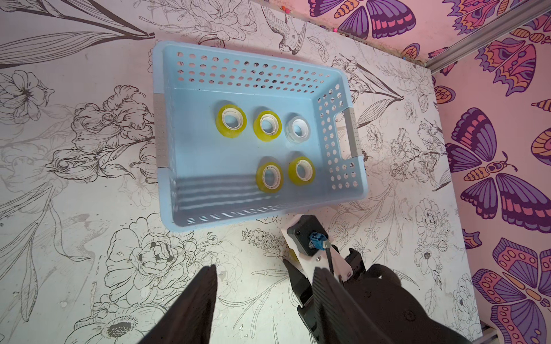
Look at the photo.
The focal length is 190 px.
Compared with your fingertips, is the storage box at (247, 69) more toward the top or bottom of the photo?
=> Top
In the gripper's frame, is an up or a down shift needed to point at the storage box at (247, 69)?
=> Up
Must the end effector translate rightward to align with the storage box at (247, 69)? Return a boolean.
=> False
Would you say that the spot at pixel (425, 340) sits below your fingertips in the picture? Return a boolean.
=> True
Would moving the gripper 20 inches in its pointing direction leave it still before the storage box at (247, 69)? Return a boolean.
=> False
